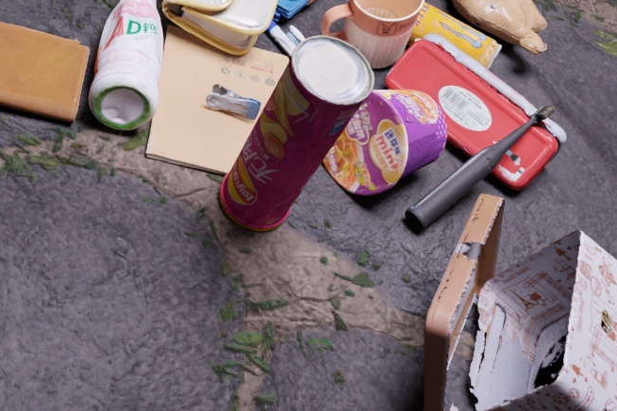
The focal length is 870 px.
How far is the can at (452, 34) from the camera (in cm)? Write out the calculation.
Edge pixels: (416, 21), (499, 52)
Physical span parallel to the image plane: about 11.2 cm
Apparent span = sqrt((499 - 416)^2 + (52 - 21)^2) = 89 px
Distance from the camera = focal length * physical span / apparent span = 870 * 11.2 / 89 = 109.5 cm
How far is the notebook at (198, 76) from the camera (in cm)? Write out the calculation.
Edge pixels: (253, 47), (220, 175)
Physical span parallel to the image plane: about 14.1 cm
Apparent span = sqrt((253 - 220)^2 + (175 - 47)^2) = 132 px
Distance from the camera = focal length * physical span / apparent span = 870 * 14.1 / 132 = 92.9 cm
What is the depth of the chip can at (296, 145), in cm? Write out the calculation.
Edge pixels: (350, 44), (232, 220)
Physical span parallel to the image plane: about 18.5 cm
Apparent span = sqrt((350 - 232)^2 + (220 - 44)^2) = 212 px
Distance from the camera = focal length * physical span / apparent span = 870 * 18.5 / 212 = 75.9 cm
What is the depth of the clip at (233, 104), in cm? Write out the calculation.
Edge pixels: (207, 95), (258, 115)
Physical span parallel to the image plane: about 5.7 cm
Apparent span = sqrt((258 - 207)^2 + (115 - 95)^2) = 55 px
Distance from the camera = focal length * physical span / apparent span = 870 * 5.7 / 55 = 90.2 cm
